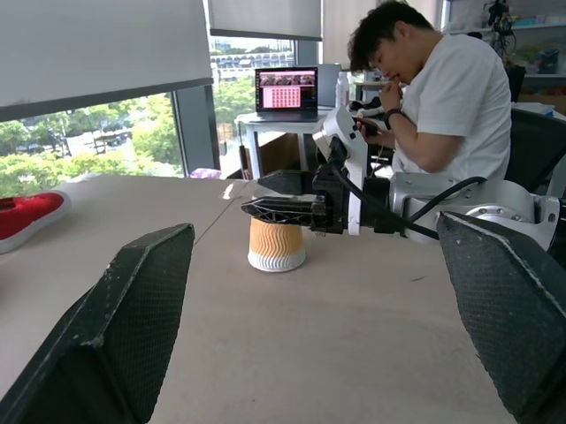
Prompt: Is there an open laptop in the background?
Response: Yes, an open laptop is sitting on a desk in the background.

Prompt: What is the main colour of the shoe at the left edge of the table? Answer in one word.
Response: Red

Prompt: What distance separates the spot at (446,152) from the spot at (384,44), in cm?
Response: 34.0

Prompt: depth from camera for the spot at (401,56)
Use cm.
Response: 92.7

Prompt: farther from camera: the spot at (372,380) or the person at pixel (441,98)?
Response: person at pixel (441,98)

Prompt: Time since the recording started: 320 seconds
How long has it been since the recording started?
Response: It has been 320 seconds since the recording started.

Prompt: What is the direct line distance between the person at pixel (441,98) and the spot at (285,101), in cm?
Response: 80.2

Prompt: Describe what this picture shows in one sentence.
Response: A robot arm's gripper is at an upside-down ribbed paper cup on a table, with a shoe to the left and a person in a white T-shirt sitting behind, near large windows.

